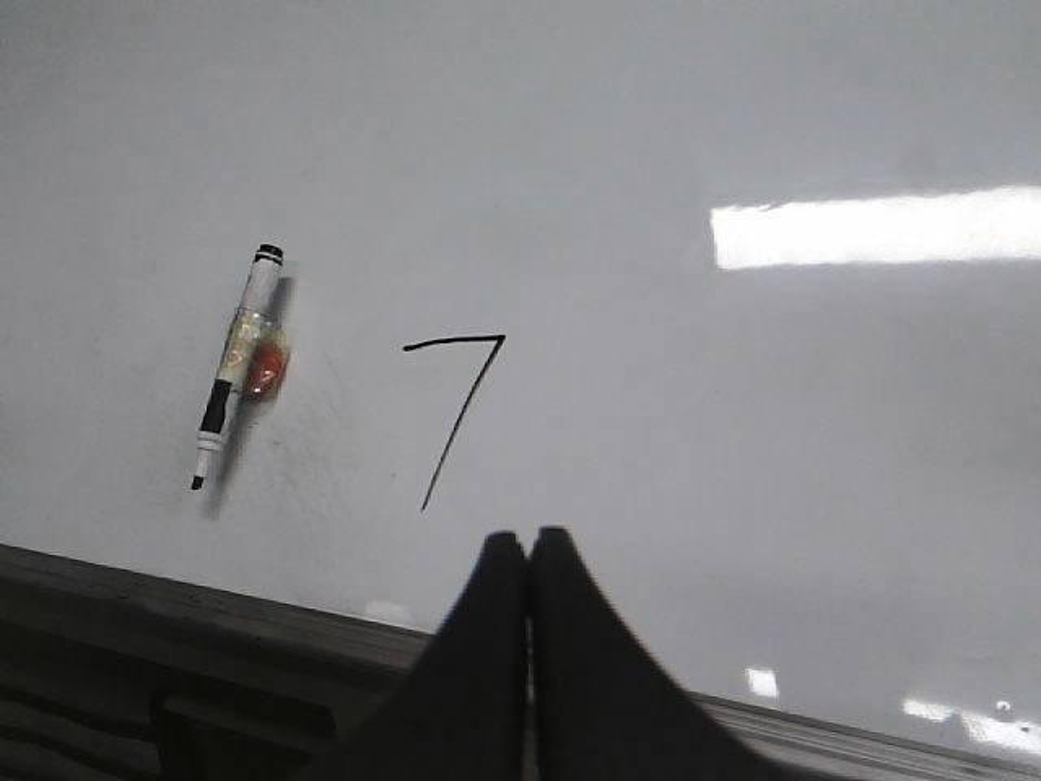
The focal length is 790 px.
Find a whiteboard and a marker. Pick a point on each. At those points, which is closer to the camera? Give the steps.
Whiteboard: at (783, 456), depth ≈ 32.7 cm
Marker: at (251, 316), depth ≈ 43.0 cm
Depths: 32.7 < 43.0
Closer: whiteboard
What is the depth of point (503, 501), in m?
0.367
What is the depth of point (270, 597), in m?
0.397
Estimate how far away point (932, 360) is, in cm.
31.8
